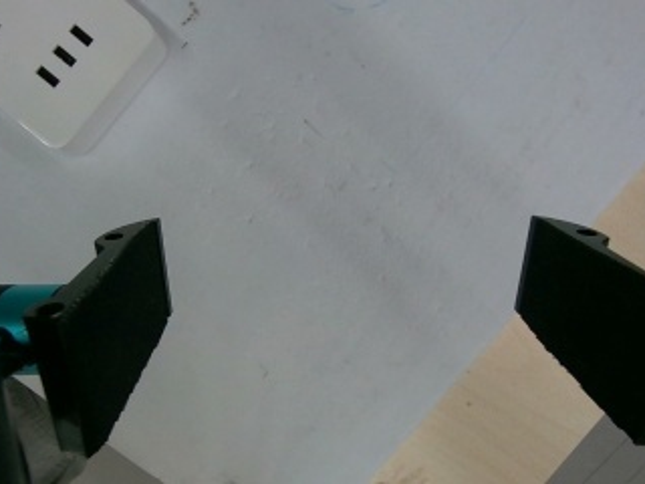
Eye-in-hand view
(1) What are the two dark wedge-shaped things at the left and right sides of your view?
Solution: They are the fingers of your gripper.
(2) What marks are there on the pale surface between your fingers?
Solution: It has faint scuffs, scratches and smudges.
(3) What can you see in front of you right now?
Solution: Two black gripper fingers are held open over a scuffed pale surface, with a white object with three dark slots at the top left and light wood at the lower right.
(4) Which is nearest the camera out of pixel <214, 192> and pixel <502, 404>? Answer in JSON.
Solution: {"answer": "pixel <214, 192>"}
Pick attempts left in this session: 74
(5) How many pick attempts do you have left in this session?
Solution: 74 pick attempts
